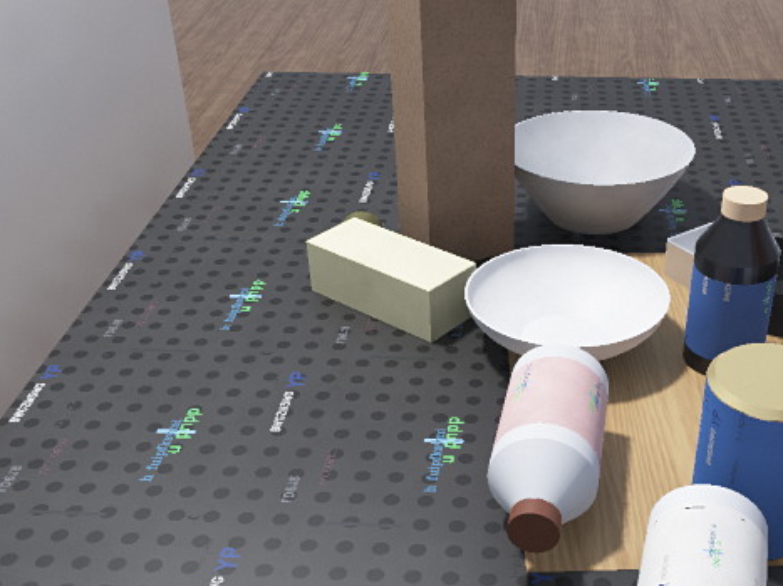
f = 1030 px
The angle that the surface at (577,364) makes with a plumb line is 68°.
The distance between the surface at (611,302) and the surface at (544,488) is 10.9 inches.
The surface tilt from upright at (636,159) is 35°.
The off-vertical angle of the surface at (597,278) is 46°.
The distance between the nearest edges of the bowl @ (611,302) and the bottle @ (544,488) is 1.2 inches.
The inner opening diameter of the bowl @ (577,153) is 7.0 inches.
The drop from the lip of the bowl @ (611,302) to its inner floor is 1.6 inches.
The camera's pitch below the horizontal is 30°.
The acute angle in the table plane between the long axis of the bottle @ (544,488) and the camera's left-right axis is 76°.
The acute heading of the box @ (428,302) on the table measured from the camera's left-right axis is 43°.
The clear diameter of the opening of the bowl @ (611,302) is 6.0 inches.
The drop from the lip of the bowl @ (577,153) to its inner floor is 2.4 inches.
